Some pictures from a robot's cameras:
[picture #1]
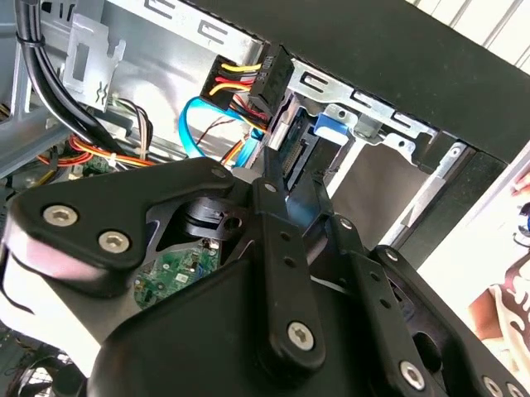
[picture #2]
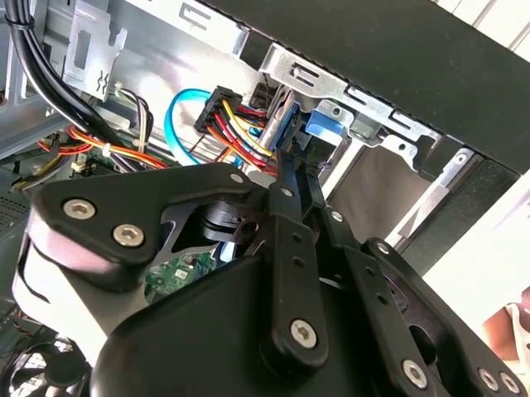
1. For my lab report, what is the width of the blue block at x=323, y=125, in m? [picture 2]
0.010 m
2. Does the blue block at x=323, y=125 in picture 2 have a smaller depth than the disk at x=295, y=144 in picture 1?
yes
